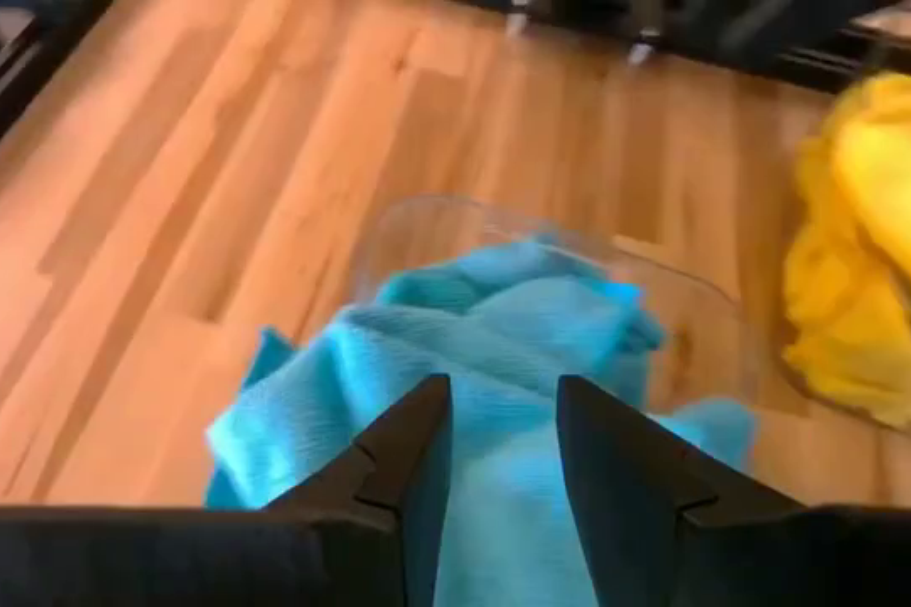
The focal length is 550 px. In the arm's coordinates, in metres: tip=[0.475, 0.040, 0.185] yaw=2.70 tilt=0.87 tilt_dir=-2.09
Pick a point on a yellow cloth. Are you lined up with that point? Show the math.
Yellow cloth: pixel (898, 162)
Going straight down, the gripper lands at: (468, 490)
Gap right in the picture ≈ 0.211 m
Gap up in the picture ≈ 0.155 m
Picture right, in the arm's axes = (cos(yaw), sin(yaw)) = (cos(2.70), sin(2.70)) = (-0.904, 0.427)
Picture up, in the arm's axes = (-sin(yaw), cos(yaw)) = (-0.427, -0.904)
Move = gap right * picture right + gap up * picture up = 0.211 * (-0.904, 0.427) + 0.155 * (-0.427, -0.904) = (-0.257, -0.050) m
Goal = tip + move = (0.475, 0.040) + (-0.257, -0.050) = (0.218, -0.010) m
Distance to move = sqrt((-0.257)^2 + (-0.050)^2) = 0.262 m
Lined up (within 0.02 m)? 0.262 >= 0.02, so no
